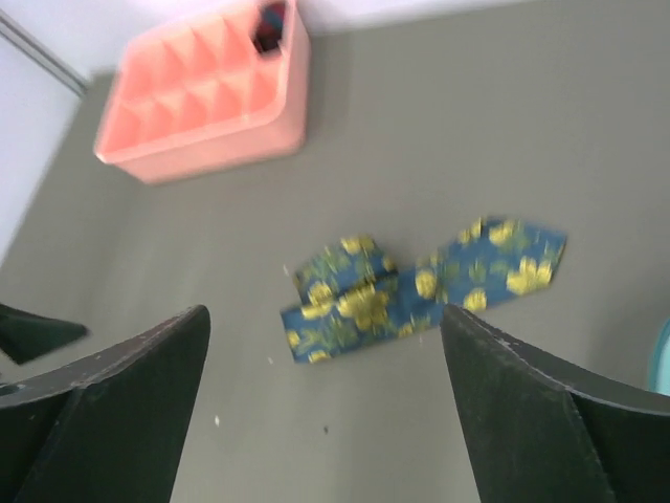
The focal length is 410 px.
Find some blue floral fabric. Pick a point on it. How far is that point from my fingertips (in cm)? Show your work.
Where the fingertips would meet: pixel (324, 310), depth ≈ 14.9 cm
Blue floral fabric: pixel (359, 304), depth ≈ 40.0 cm
Forward = object depth − fingertip depth = 40.0 − 14.9 = 25.1 cm
Right of the fingertips ≈ 2.8 cm
Down from the fingertips ≈ 2.8 cm
Straight-line distance = √(forward² + right² + down²) = √(25.1² + 2.8² + 2.8²) = 25.4 cm
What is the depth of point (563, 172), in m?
0.419
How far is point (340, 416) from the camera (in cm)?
41.0
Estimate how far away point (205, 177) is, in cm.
61.1
